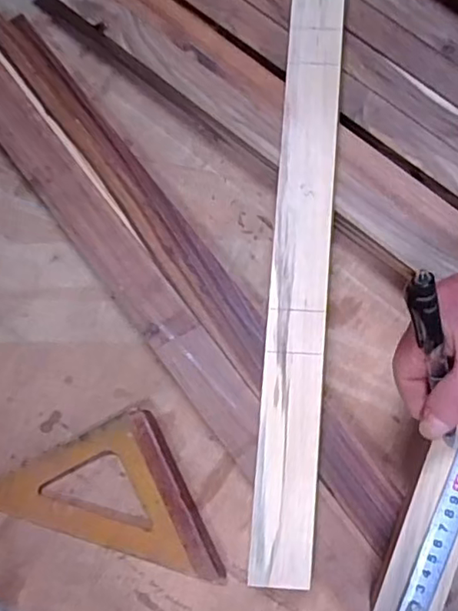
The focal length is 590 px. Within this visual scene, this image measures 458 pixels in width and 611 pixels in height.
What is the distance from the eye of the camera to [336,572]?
0.399 metres

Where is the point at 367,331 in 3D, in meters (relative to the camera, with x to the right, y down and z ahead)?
(0.117, 0.022, 0.473)

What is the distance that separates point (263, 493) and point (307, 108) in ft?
0.899

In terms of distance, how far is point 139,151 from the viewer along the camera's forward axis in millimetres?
548

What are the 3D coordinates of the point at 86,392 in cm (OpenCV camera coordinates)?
(-10.8, 7.1, 50.3)

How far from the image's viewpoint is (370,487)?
1.355ft

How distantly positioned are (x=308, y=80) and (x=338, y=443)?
0.883 ft

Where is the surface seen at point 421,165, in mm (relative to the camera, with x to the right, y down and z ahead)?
(157, -111, 459)

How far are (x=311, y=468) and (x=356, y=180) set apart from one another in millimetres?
227

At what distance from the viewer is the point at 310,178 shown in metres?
0.428

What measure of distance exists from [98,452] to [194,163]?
25.5cm

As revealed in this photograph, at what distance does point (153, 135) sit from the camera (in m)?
0.550

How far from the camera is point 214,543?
450 mm

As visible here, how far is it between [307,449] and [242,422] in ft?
0.227

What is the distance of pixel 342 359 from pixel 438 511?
0.487 feet

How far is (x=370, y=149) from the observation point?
0.466 metres

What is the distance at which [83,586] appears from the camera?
46.1 centimetres

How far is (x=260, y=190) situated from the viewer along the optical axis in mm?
521
